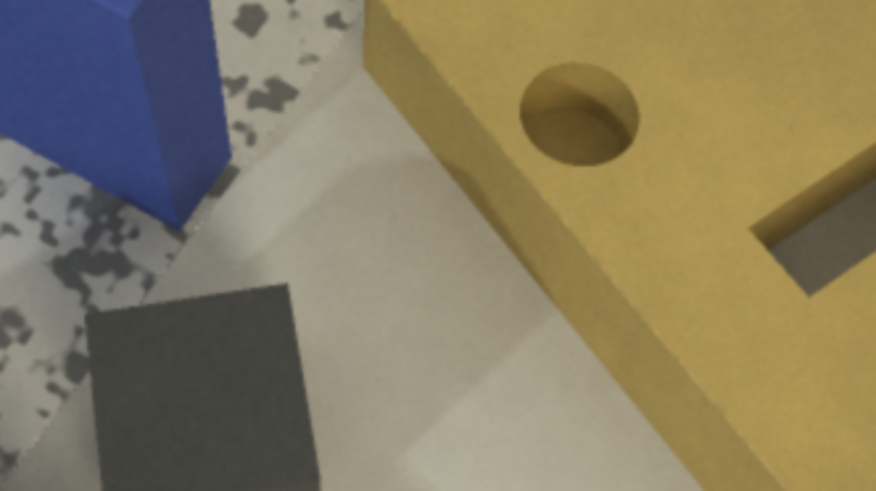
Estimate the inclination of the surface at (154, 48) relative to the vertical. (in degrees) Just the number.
0
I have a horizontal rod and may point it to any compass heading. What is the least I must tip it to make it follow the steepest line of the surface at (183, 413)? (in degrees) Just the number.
0
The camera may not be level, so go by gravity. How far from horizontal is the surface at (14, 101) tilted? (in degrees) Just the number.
90
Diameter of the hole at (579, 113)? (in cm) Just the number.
2.4
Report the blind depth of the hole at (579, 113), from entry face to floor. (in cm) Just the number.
1.8
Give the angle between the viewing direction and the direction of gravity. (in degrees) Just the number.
25
